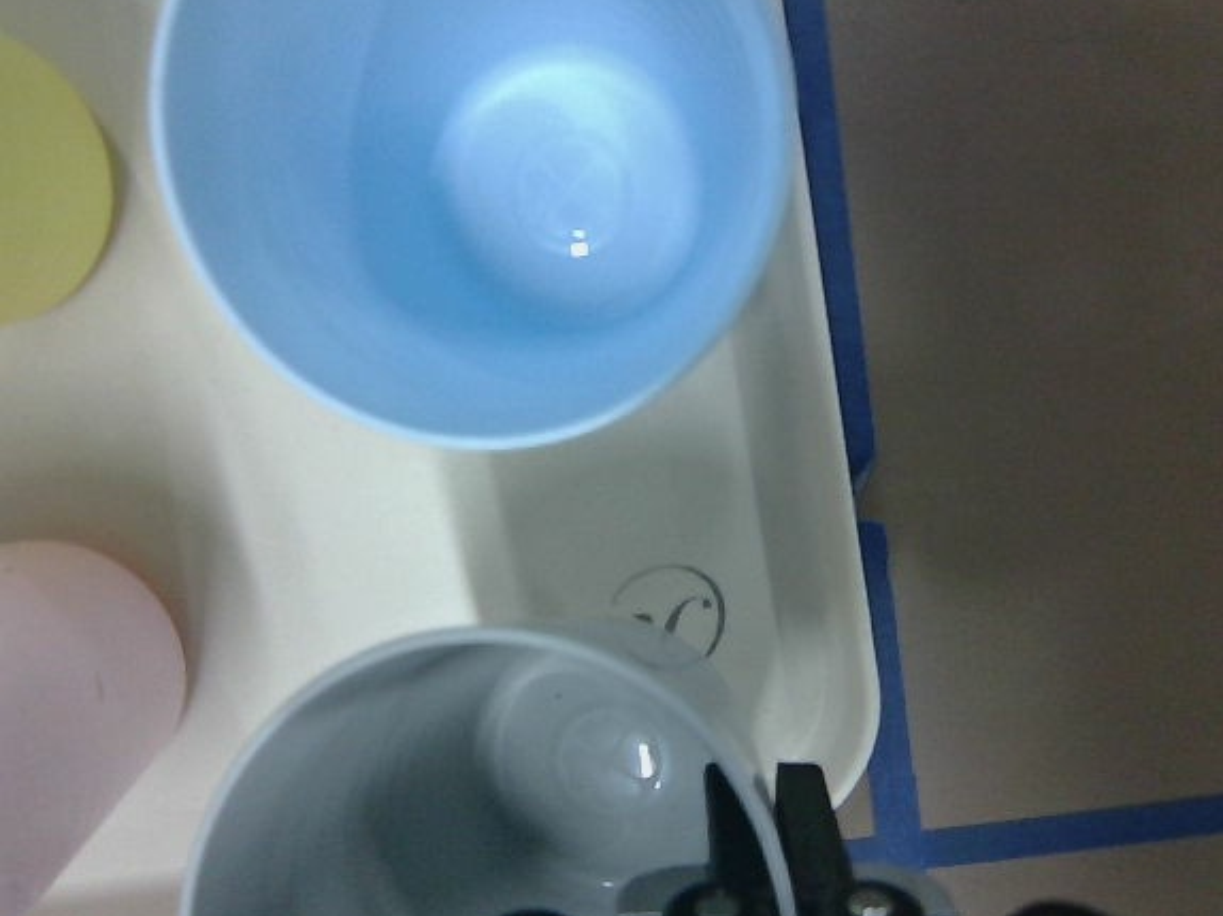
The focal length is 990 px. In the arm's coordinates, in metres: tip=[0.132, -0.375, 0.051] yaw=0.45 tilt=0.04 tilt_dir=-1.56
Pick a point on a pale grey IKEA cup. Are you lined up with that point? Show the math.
Pale grey IKEA cup: pixel (403, 806)
Going straight down, the gripper lands at: (750, 691)
Gap right in the picture ≈ -0.064 m
Gap up in the picture ≈ -0.004 m
Picture right, in the arm's axes = (cos(yaw), sin(yaw)) = (cos(0.45), sin(0.45)) = (0.900, 0.435)
Picture up, in the arm's axes = (-sin(yaw), cos(yaw)) = (-0.435, 0.900)
Move = gap right * picture right + gap up * picture up = -0.064 * (0.900, 0.435) + (-0.004) * (-0.435, 0.900) = (-0.056, -0.031) m
New position = tip + move = (0.132, -0.375) + (-0.056, -0.031) = (0.076, -0.406) m
Distance to move = sqrt((-0.056)^2 + (-0.031)^2) = 0.064 m
Lined up (within 0.02 m)? 0.064 >= 0.02, so no
